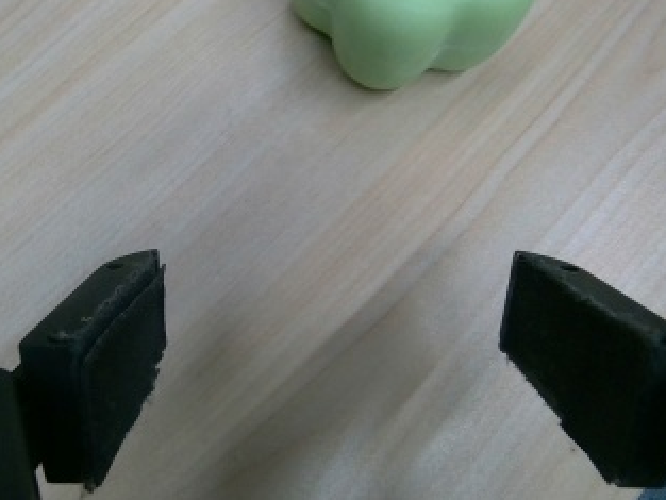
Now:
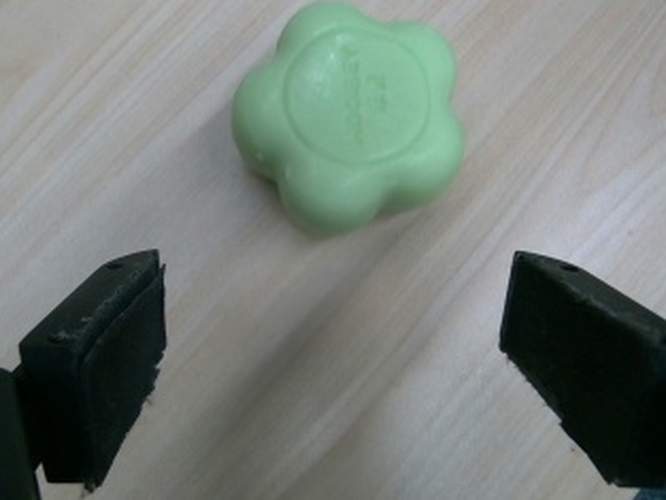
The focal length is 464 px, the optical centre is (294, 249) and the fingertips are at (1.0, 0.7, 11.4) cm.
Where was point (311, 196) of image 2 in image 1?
[378, 7]
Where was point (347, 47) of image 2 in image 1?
out of view
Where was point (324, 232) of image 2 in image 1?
[380, 78]
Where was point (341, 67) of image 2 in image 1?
out of view
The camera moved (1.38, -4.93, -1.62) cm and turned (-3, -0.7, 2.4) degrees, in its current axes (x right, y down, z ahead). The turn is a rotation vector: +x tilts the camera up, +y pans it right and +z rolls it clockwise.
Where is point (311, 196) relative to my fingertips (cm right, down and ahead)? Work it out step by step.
Same point in image 1: (378, 7)
Lens distortion: small
Corrected for the turn = (378, 7) rotated by (3, 0.7, -2.4) degrees = (375, -29)
Shift in y = -29 - 196 = -225 px
Pixels from centre = -29 - 249 = -278 px
Depth = (focal length · move down - pixels from centre · move ahead) / shift = (464 · (-4.93) - (-278) · (-1.62)) / (-225) = (-2287.52 - 450.36) / (-225) = -2737.88 / (-225) = 12.2 cm
Right of the camera = (x - centre x) · depth / focal length = (311 - 294) · 12.2 / 464 = 0.4 cm
Down from the camera = (y - centre y) · depth / focal length = (196 - 249) · 12.2 / 464 = -1.4 cm
Offset = (right, down, depth) - fingertips = (0.4, -1.4, 12.2) - (1.0, 0.7, 11.4) = (-0.6, -2.1, 0.8) cm
Is that point where the fingertips would close? maybe
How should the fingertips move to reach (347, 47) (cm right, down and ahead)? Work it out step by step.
Same point in image 1: out of view, so can't triangulate
Estimated depth ≈ 12.2 cm
Right of the camera = (x - centre x) · depth / focal length = (347 - 294) · 12.2 / 464 = 1.4 cm
Down from the camera = (y - centre y) · depth / focal length = (47 - 249) · 12.2 / 464 = -5.3 cm
Offset = (right, down, depth) - fingertips = (1.4, -5.3, 12.2) - (1.0, 0.7, 11.4) = (0.4, -6.0, 0.8) cm
Is that point where the fingertips would close? no
